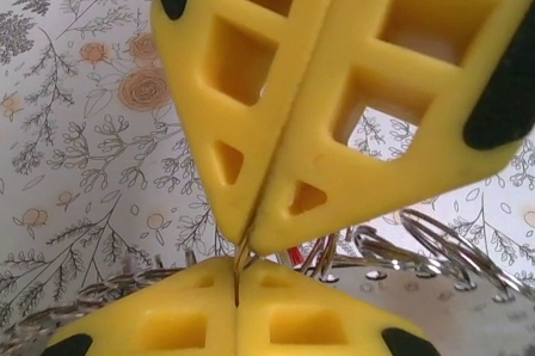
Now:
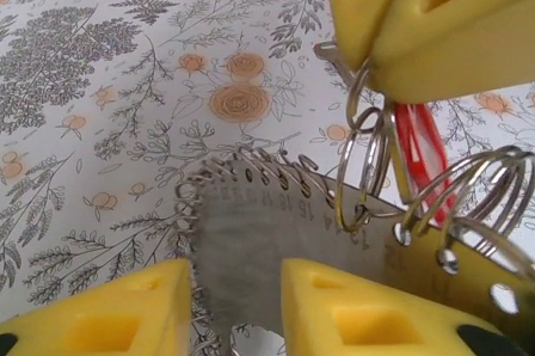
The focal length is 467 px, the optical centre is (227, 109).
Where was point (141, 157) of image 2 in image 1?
[62, 164]
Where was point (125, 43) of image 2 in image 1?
[21, 41]
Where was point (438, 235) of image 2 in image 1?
moved
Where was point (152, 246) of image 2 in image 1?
[90, 252]
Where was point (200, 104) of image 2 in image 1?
[109, 97]
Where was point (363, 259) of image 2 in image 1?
moved
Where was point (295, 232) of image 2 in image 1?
moved
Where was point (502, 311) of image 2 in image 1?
moved
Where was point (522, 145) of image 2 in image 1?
hidden
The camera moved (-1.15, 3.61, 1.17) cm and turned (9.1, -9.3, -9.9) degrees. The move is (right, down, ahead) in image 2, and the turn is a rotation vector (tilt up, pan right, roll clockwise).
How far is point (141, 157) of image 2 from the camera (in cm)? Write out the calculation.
Same point in image 1: (62, 164)
Lens distortion: small
With the camera's turn undone = (62, 164) rotated by (-9.1, 9.3, 9.9) degrees = (127, 214)
Parallax in y = 214 - 157 = 57 px
Pixels from centre = 214 - 109 = 105 px
Depth = (focal length * move down - pixels from centre * move ahead) / parallax = (467 * 3.61 - 105 * 1.17) / 57 = (1685.87 - 122.85) / 57 = 1563.02 / 57 = 27.4 cm
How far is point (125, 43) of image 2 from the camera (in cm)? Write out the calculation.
Same point in image 1: (21, 41)
Lens distortion: small
With the camera's turn undone = (21, 41) rotated by (-9.1, 9.3, 9.9) degrees = (116, 91)
Parallax in y = 91 - 43 = 48 px
Pixels from centre = 91 - 109 = -18 px
Depth = (focal length * move down - pixels from centre * move ahead) / parallax = (467 * 3.61 - (-18) * 1.17) / 48 = (1685.87 - (-21.06)) / 48 = 1706.93 / 48 = 35.6 cm
